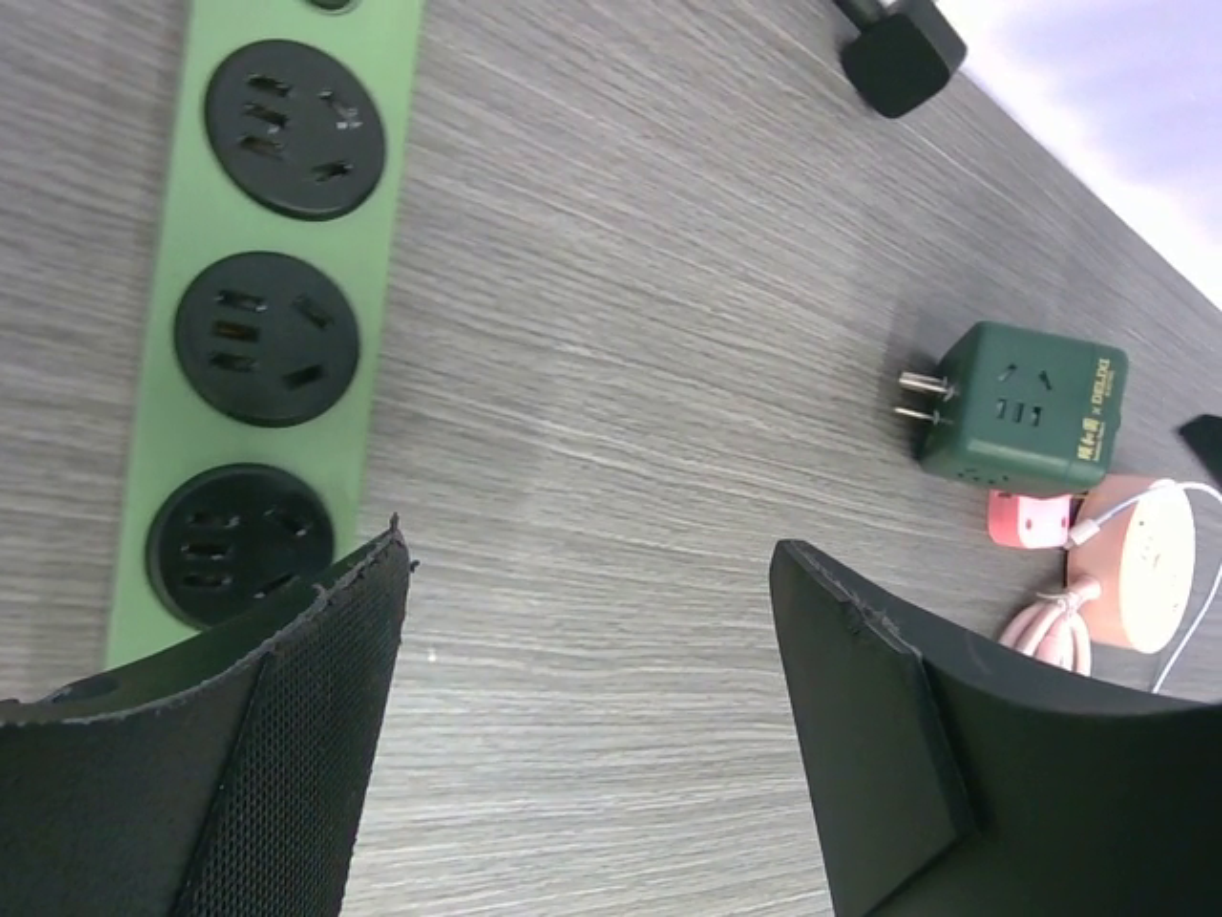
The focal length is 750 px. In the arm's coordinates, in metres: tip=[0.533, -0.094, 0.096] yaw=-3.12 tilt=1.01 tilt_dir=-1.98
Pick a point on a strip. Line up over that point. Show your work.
Strip: pixel (287, 438)
Where the gripper would land: (447, 527)
Gap right in the picture ≈ -0.049 m
Gap up in the picture ≈ 0.023 m
Picture right, in the arm's axes = (cos(yaw), sin(yaw)) = (cos(-3.12), sin(-3.12)) = (-1.000, -0.022)
Picture up, in the arm's axes = (-sin(yaw), cos(yaw)) = (0.022, -1.000)
Move = gap right · picture right + gap up · picture up = -0.049 · (-1.000, -0.022) + 0.023 · (0.022, -1.000) = (0.050, -0.022) m
New position = tip + move = (0.533, -0.094) + (0.050, -0.022) = (0.583, -0.116) m
Length of the move = √(0.050² + (-0.022)²) = 0.055 m
Lined up to begin with (within 0.02 m)? 0.055 ≥ 0.02, so no
